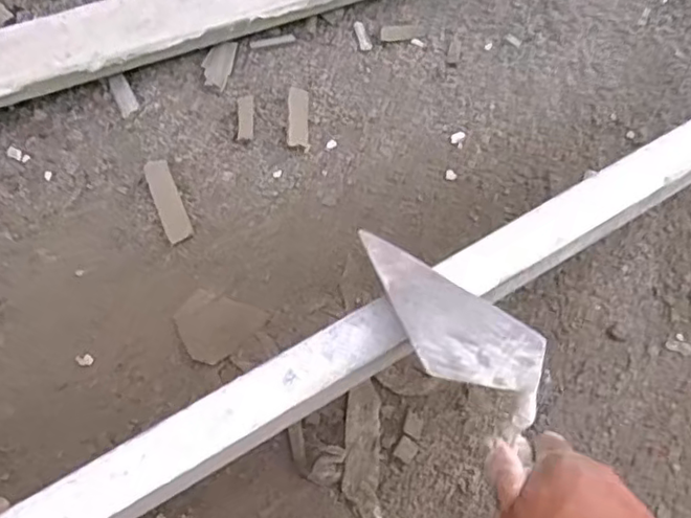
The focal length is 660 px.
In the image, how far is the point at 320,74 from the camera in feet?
2.906

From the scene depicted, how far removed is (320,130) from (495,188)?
239 millimetres

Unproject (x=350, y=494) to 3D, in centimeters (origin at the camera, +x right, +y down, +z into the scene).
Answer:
(0.5, 25.1, 70.0)

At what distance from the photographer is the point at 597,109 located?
92.4 cm

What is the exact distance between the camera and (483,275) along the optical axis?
0.561m

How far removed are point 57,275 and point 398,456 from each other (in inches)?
17.54

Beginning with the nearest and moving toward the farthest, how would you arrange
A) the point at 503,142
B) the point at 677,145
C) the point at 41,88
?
the point at 677,145 → the point at 41,88 → the point at 503,142

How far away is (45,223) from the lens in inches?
31.15

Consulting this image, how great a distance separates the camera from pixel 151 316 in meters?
0.738

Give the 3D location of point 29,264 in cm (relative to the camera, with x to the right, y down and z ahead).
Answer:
(-37.5, 0.6, 75.8)

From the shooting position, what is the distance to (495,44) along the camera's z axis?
94.0cm

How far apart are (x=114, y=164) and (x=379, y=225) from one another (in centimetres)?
34.2

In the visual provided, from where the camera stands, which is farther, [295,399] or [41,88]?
[41,88]

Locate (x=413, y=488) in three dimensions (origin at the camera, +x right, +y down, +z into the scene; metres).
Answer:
(0.073, 0.249, 0.716)

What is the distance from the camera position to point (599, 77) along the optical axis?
948 millimetres

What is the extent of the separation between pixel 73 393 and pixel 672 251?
2.425ft

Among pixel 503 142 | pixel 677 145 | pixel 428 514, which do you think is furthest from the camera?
pixel 503 142

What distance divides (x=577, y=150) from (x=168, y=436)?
26.57 inches

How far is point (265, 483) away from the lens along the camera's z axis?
697 millimetres

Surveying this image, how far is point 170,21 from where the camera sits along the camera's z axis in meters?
0.799

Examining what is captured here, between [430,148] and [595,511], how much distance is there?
1.812 feet

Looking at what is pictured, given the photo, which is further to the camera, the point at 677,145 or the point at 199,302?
the point at 199,302

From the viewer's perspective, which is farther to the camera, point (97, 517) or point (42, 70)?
point (42, 70)
